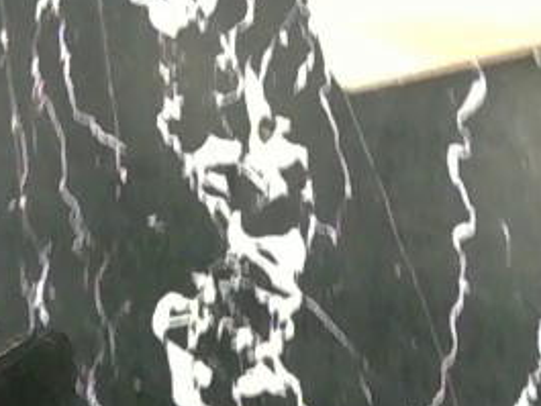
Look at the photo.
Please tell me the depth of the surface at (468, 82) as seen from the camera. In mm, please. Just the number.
237
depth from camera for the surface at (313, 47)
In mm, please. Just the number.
254
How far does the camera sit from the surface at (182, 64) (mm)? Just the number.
275
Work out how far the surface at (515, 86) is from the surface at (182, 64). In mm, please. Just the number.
102
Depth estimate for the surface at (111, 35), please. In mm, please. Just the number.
283
